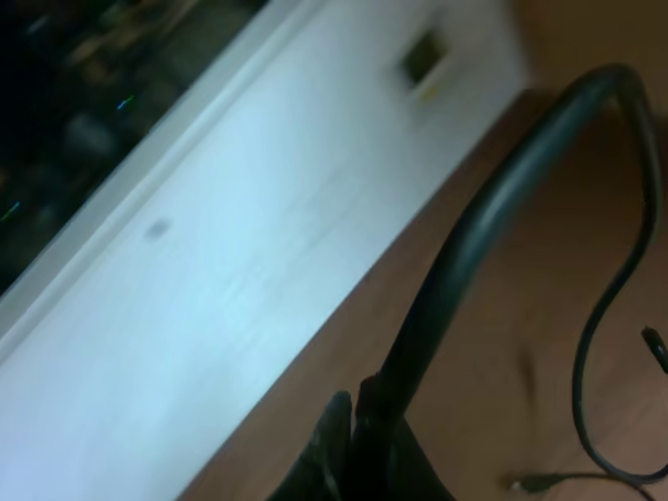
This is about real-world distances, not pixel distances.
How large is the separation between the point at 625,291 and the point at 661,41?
334 millimetres

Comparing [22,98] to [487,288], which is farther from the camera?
[22,98]

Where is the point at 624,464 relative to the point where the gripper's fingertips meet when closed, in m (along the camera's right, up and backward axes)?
(0.302, -0.193, -0.361)

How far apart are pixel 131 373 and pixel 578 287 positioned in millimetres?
605

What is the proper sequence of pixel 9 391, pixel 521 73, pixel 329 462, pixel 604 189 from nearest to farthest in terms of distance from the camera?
pixel 329 462, pixel 9 391, pixel 604 189, pixel 521 73

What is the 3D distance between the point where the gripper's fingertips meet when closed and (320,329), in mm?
692

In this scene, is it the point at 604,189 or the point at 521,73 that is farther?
the point at 521,73

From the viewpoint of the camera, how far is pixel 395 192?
72.7 cm

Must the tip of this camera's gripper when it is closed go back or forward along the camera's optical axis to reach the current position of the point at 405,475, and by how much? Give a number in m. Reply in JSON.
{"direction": "back", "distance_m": 0.034}

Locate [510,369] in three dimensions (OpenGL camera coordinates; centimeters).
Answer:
(22.9, -15.4, -56.9)

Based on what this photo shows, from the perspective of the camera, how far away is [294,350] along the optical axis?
76.5cm

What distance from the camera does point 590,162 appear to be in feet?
2.15

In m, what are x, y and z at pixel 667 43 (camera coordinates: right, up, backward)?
(0.436, 0.271, -0.553)

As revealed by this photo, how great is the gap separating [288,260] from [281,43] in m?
0.29

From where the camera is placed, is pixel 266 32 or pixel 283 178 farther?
pixel 283 178

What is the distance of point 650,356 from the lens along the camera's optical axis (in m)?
0.49

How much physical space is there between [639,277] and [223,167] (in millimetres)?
535

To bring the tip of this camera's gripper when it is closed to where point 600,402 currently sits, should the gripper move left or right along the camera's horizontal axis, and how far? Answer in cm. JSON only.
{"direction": "right", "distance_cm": 29.9}

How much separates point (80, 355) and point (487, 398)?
1.678ft

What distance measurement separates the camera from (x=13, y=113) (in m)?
1.51

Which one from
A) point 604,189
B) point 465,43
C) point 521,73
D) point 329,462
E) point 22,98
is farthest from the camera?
point 22,98

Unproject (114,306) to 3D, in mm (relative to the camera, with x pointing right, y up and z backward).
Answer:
(-265, -69, -569)

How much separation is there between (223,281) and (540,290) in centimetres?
43.6

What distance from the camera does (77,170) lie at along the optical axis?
5.301 ft

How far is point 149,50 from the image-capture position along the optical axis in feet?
5.00

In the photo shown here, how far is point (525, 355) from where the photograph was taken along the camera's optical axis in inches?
22.37

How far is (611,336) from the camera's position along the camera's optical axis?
1.714 feet
